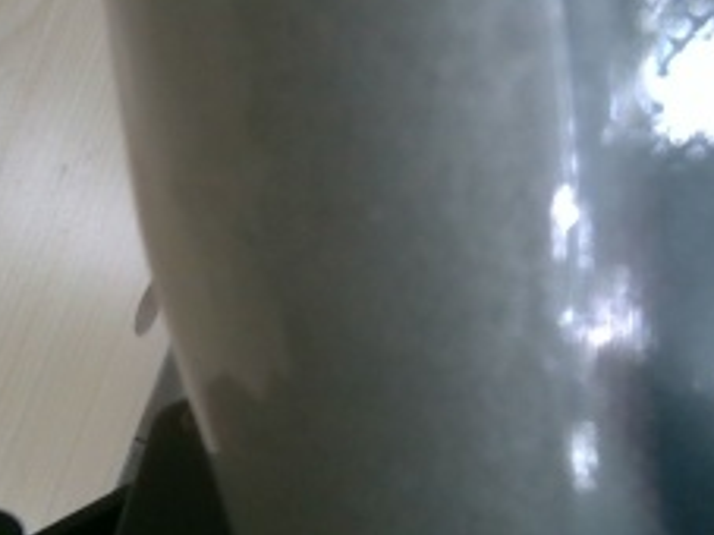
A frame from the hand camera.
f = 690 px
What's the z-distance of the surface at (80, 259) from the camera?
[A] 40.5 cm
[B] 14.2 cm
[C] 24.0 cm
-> A
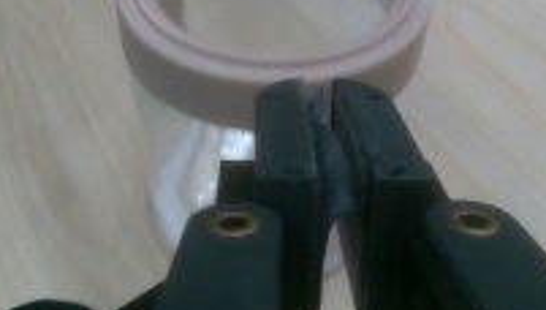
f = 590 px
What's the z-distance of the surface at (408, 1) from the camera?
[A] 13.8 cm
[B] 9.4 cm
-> A
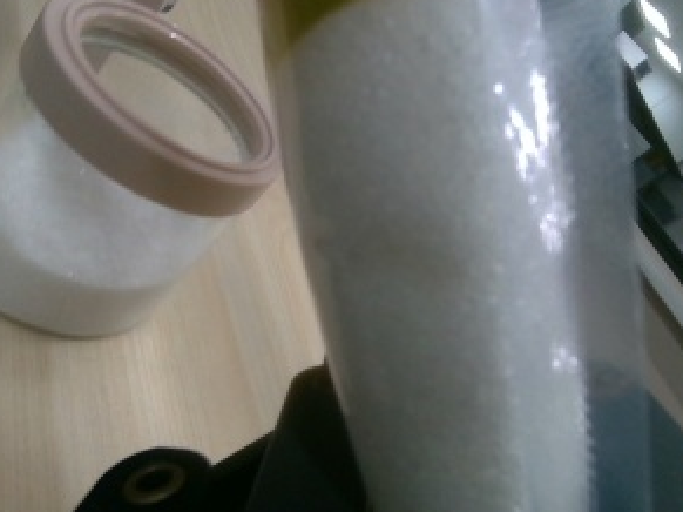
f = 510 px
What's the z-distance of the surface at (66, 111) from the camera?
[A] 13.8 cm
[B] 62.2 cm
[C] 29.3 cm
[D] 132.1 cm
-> A
